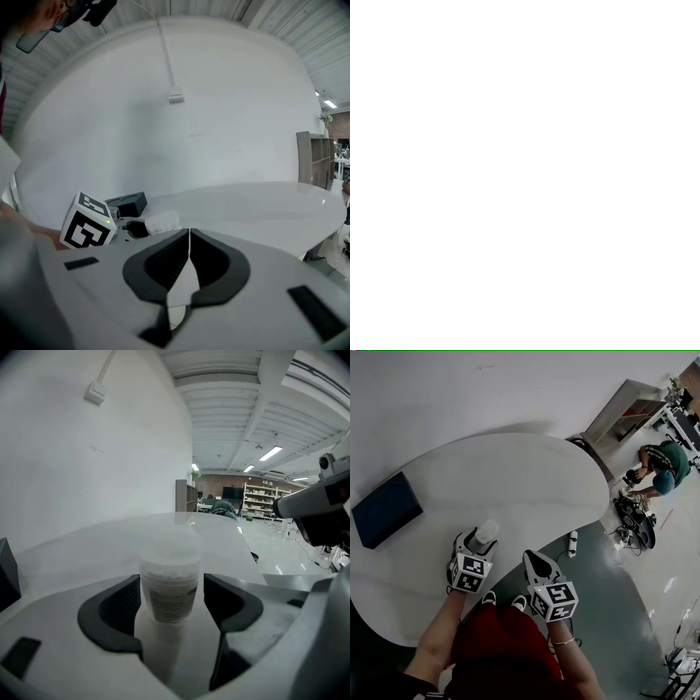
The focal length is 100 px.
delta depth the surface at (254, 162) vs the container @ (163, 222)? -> 36.3 centimeters
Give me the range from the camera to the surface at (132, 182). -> 62.3 centimeters
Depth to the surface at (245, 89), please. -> 49.8 centimeters
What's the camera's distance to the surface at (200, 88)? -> 52.2 centimeters
